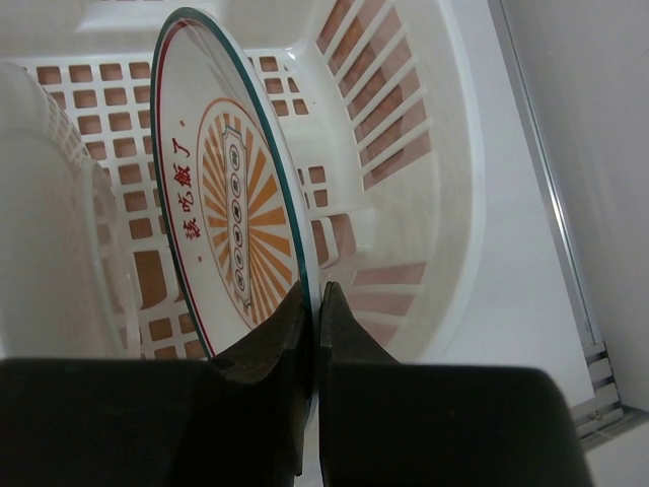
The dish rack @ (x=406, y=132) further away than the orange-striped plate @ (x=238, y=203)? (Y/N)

Y

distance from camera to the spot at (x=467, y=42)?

around 44.8 cm

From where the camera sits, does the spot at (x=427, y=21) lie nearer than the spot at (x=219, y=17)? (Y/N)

Y

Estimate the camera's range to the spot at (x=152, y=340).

around 30.0 cm

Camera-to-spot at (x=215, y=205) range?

around 21.5 cm

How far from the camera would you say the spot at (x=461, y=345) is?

around 38.8 cm

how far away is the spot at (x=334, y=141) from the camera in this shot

around 36.3 cm

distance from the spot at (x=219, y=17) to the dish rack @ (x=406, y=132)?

around 18.2 cm

